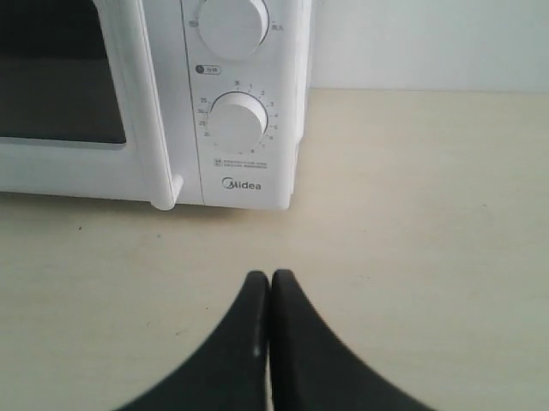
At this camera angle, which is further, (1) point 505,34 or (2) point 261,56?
(1) point 505,34

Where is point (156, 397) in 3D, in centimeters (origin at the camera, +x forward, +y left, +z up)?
(6.1, 1.7, -3.0)

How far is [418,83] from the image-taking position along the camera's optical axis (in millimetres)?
626

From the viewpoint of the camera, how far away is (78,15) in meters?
0.30

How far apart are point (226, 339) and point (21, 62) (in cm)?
33.7

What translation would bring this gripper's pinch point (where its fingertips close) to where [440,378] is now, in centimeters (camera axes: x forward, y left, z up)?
(15.6, -10.9, -9.1)

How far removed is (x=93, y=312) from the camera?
12.58 inches

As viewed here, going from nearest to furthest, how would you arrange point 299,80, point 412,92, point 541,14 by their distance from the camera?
point 299,80 < point 541,14 < point 412,92

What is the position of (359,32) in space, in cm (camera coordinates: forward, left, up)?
(59.1, -12.1, 21.5)

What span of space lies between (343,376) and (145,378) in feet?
0.81

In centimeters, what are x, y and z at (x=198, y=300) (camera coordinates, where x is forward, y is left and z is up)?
(32.8, 5.7, -8.7)

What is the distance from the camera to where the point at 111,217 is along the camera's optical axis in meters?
0.41

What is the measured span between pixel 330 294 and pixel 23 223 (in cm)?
29.3

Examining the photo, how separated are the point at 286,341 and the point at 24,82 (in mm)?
347

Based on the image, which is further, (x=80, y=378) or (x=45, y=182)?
(x=45, y=182)

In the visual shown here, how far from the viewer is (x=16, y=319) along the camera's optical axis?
31.5 centimetres

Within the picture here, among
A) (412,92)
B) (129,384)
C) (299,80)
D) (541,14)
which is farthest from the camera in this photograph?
(412,92)

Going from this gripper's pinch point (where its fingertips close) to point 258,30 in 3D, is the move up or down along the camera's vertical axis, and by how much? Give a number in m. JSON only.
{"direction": "up", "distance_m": 0.135}

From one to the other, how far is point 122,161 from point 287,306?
0.30m

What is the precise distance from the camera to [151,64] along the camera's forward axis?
28.8 cm

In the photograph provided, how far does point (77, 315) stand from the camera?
1.042 ft

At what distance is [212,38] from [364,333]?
0.23m

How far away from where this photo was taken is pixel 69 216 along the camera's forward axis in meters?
0.41

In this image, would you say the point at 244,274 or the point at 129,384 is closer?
the point at 129,384

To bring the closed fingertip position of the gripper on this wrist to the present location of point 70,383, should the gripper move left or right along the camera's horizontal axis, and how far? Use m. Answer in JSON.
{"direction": "left", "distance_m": 0.130}

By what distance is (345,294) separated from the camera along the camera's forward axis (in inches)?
13.00

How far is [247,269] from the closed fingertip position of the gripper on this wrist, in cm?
23.6
